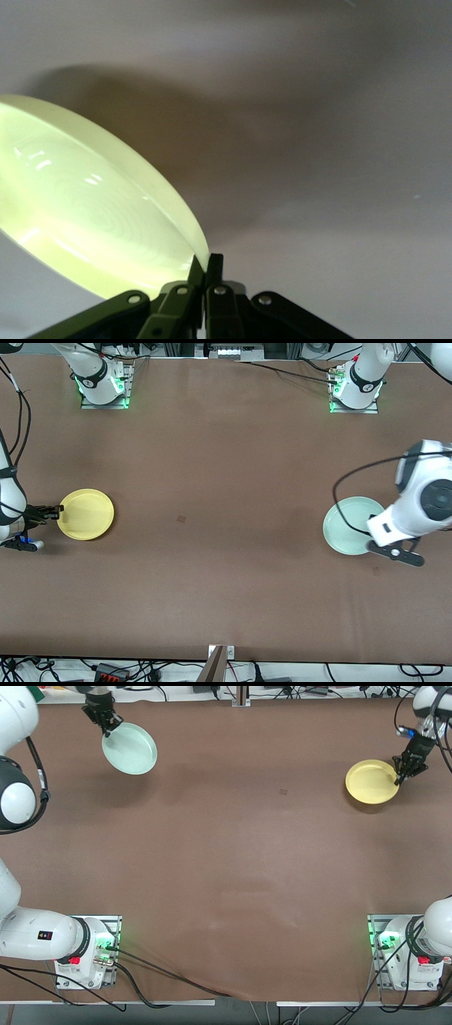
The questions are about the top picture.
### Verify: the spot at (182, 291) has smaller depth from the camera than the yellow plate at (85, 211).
yes

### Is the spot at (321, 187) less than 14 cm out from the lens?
no

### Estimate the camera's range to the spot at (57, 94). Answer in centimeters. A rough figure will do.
The depth is 18 cm.

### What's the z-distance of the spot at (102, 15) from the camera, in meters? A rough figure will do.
Approximately 0.15 m.

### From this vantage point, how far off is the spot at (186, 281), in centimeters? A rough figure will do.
Roughly 13 cm.

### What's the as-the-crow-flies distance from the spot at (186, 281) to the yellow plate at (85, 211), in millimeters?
Best guess: 94 mm.

